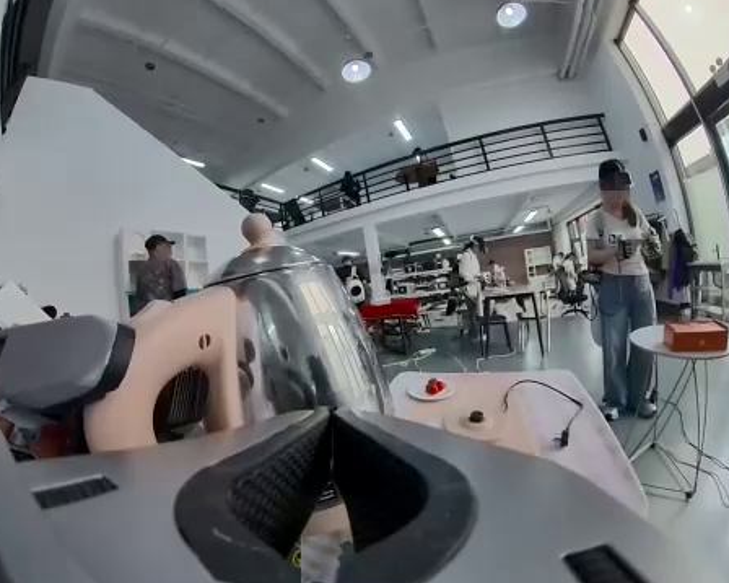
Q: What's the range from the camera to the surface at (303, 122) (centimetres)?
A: The camera is 504.0 centimetres from the surface at (303, 122).
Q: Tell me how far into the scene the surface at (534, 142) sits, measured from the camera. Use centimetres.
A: Close to 347.7 centimetres.
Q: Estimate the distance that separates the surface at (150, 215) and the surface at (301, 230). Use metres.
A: approx 3.641 metres
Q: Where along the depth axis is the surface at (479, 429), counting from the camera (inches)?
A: Around 19.2 inches.
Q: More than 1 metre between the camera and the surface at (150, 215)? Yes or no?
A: Yes.
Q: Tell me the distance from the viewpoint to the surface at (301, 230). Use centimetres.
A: Depth: 533.9 centimetres.
